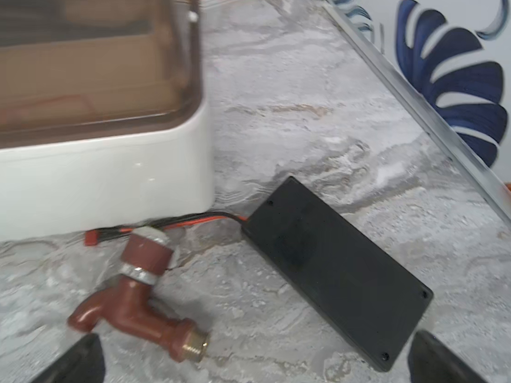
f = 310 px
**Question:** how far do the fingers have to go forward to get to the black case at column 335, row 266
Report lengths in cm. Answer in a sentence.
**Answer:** Counting only the direction the gripper points, the black case at column 335, row 266 is ahead of the jaw tips by 13.0 cm.

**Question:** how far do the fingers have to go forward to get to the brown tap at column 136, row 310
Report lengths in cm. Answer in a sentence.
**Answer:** Counting only the direction the gripper points, the brown tap at column 136, row 310 is ahead of the jaw tips by 10.5 cm.

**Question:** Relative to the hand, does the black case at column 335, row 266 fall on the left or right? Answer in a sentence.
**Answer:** Horizontally, the black case at column 335, row 266 is offset from the gripper to the right.

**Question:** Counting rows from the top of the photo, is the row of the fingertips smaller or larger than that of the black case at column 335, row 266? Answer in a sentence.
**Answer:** The row number is larger for the fingertips.

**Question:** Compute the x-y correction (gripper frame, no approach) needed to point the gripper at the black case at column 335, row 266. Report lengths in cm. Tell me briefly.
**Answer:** Shift 5.9 cm to the right and 8.6 cm down.

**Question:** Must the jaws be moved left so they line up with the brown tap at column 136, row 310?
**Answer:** Yep

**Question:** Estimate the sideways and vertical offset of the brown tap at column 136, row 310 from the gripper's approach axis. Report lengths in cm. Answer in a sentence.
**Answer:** Move the gripper 9.5 cm to the left and 10.5 cm down.

